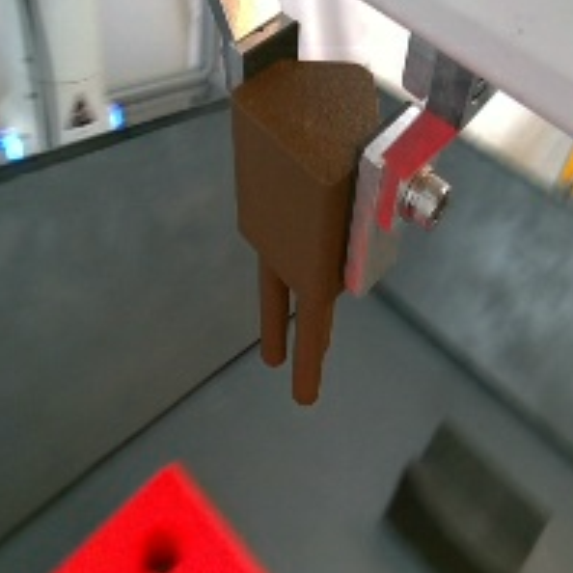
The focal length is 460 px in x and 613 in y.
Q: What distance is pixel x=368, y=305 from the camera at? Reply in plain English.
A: Pixel x=368, y=305 has a depth from the camera of 636 mm.
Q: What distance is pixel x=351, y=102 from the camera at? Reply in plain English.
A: Pixel x=351, y=102 has a depth from the camera of 125 mm.
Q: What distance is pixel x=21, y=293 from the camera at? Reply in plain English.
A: Pixel x=21, y=293 has a depth from the camera of 389 mm.
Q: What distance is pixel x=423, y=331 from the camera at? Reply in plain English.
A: Pixel x=423, y=331 has a depth from the camera of 619 mm.
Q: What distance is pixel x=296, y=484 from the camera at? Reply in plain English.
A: Pixel x=296, y=484 has a depth from the camera of 448 mm.
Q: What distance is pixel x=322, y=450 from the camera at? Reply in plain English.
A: Pixel x=322, y=450 has a depth from the camera of 478 mm.
